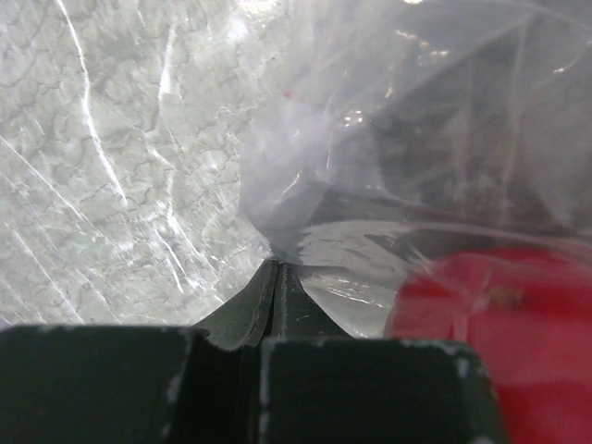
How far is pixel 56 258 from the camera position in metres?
0.20

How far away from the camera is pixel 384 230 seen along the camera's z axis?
4.97 inches

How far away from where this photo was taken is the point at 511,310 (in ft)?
0.34

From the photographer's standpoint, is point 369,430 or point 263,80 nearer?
point 369,430

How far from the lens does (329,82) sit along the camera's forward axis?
0.10 metres

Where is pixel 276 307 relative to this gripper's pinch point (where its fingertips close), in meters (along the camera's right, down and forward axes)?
(0.001, 0.004, -0.055)

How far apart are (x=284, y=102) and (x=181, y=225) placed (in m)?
0.07

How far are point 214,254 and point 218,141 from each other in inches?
2.28

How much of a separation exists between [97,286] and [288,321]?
0.563 feet

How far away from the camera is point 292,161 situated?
118 mm

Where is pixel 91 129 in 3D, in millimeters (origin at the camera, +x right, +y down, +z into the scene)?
(-77, -36, 136)

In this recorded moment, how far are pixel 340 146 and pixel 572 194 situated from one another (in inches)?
2.58

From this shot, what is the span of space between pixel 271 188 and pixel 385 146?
4.2 cm

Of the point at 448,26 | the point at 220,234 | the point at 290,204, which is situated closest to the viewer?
the point at 448,26

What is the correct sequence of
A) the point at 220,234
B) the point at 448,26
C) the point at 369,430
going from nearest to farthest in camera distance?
1. the point at 369,430
2. the point at 448,26
3. the point at 220,234

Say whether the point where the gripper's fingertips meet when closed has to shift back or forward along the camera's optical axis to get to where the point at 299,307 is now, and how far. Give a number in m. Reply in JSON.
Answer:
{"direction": "back", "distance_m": 0.055}

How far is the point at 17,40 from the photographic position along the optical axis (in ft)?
0.40

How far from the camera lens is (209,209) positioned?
14.4 cm

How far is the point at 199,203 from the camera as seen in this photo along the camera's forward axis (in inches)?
5.66

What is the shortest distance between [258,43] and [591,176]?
0.314 feet

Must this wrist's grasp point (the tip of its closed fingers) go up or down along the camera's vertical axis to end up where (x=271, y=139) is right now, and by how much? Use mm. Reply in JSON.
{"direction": "up", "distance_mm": 45}

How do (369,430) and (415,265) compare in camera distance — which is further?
(415,265)

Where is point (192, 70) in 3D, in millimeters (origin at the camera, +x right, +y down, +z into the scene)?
(-31, -47, 109)

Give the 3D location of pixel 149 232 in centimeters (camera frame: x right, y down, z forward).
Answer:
(-6.6, 0.4, 16.4)

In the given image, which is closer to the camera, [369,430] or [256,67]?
[369,430]

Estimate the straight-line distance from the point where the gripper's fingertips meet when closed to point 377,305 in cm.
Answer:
4.4

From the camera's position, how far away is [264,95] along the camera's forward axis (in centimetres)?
10.7
